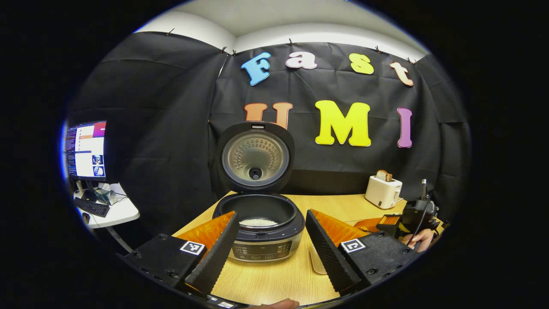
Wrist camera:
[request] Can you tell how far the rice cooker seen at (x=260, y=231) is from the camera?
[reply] I'd say 21.3 cm.
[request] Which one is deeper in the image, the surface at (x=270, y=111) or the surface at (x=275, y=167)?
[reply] The surface at (x=270, y=111) is further away.
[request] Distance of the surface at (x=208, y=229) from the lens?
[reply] Roughly 9.7 cm from the viewpoint.
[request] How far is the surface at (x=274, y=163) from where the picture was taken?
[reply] About 39.6 cm.
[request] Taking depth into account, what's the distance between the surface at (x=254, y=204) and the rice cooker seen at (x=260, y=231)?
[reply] Estimated: 18.5 cm.
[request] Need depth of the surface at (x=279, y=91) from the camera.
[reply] Estimated at 81.1 cm.
